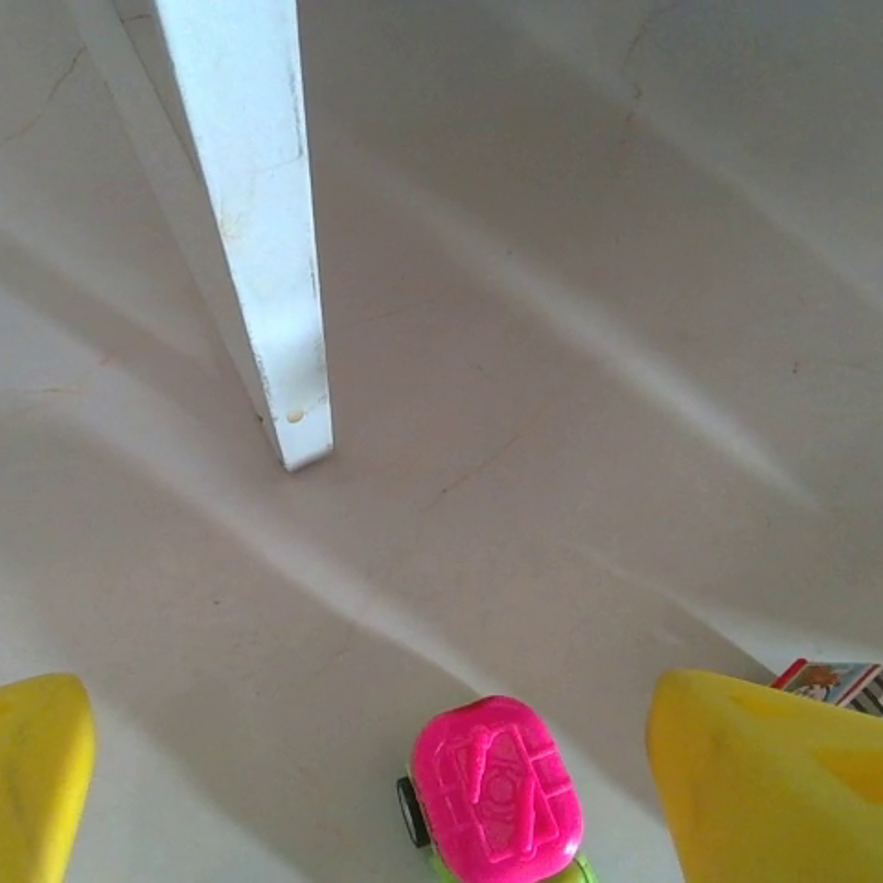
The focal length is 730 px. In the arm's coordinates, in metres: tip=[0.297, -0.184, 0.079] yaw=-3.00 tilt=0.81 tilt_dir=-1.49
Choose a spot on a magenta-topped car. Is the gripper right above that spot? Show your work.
Magenta-topped car: pixel (495, 793)
Where the gripper would land: (350, 711)
Offset right in the image ≈ 0.022 m
Offset up in the image ≈ -0.013 m
Image right, in the arm's axes = (cos(yaw), sin(yaw)) = (cos(-3.00), sin(-3.00)) = (-0.990, -0.141)
Image up, in the arm's axes = (-sin(yaw), cos(yaw)) = (0.141, -0.990)
Move = offset right · image right + offset up · image up = 0.022 · (-0.990, -0.141) + (-0.013) · (0.141, -0.990) = (-0.024, 0.010) m
Goal = tip + move = (0.297, -0.184) + (-0.024, 0.010) = (0.273, -0.174) m
Distance to move = √((-0.024)² + 0.010²) = 0.026 m
Lined up (within 0.02 m)? 0.026 ≥ 0.02, so no
